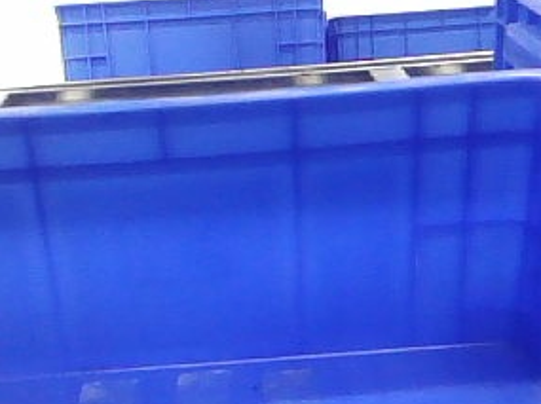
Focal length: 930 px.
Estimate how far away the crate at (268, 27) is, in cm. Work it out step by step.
Actual size ≈ 39.3 cm
Edges: (61, 43), (323, 26)
Size in the image = sqrt((323 - 61)^2 + (43 - 26)^2) = 263 px
Distance from the camera = focal length * actual size / size in the image = 930 * 39.3 / 263 = 139.0 cm
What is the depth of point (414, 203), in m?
0.502
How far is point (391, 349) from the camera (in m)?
0.541
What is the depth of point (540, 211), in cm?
49.2
